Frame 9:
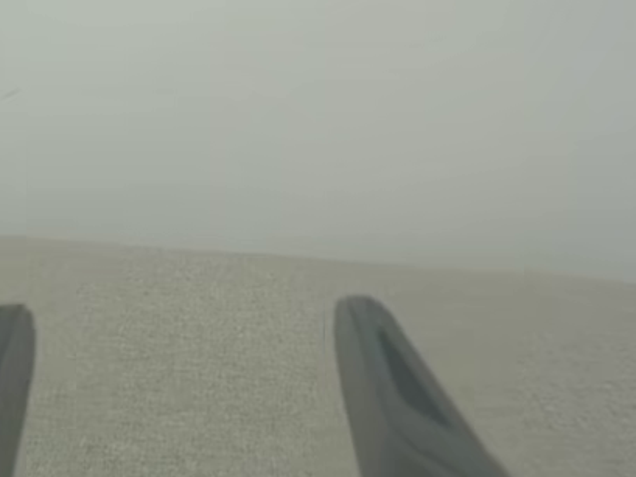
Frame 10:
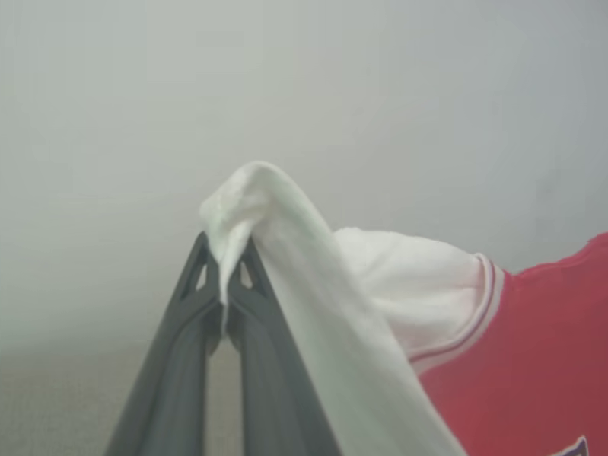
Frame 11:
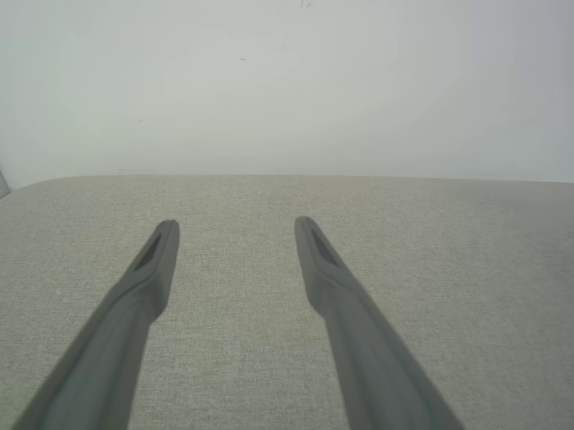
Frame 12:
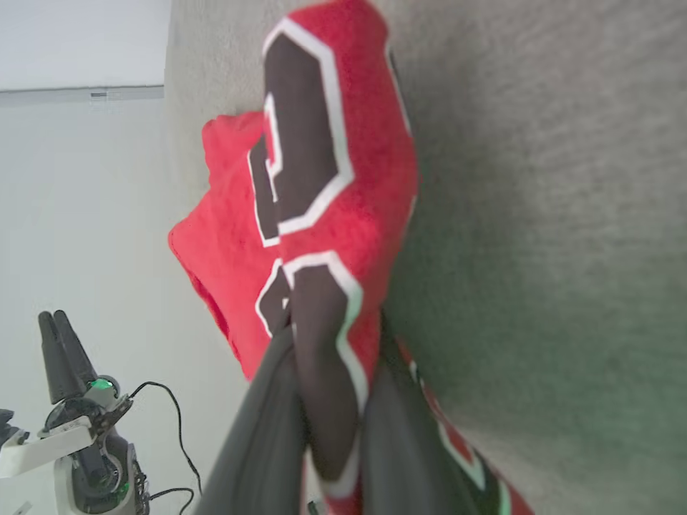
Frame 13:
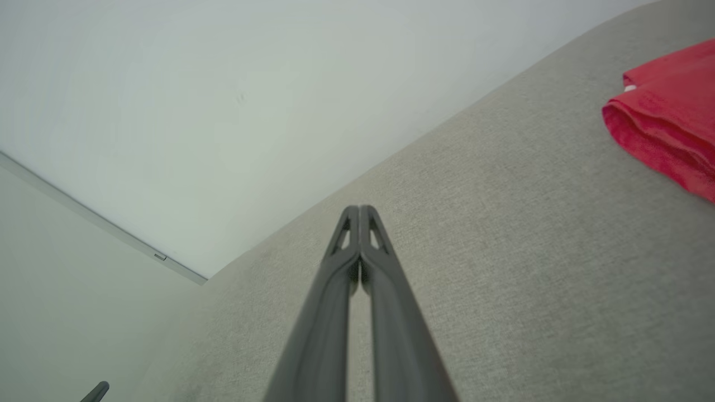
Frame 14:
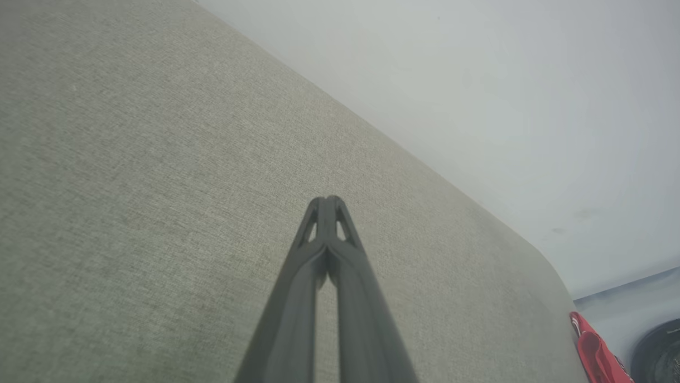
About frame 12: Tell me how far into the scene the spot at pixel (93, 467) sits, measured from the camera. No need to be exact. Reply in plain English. Around 30 cm.
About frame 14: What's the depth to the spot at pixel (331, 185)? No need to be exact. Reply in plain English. Maybe 28 cm.
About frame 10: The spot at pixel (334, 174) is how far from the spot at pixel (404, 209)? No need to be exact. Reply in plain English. 16 cm or so.
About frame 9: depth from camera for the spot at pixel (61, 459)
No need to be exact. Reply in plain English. Around 29 cm.
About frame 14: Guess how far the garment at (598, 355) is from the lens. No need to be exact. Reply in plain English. Its depth is about 41 cm.
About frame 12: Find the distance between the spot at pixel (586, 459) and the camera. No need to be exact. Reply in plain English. Roughly 9 cm from the viewpoint.
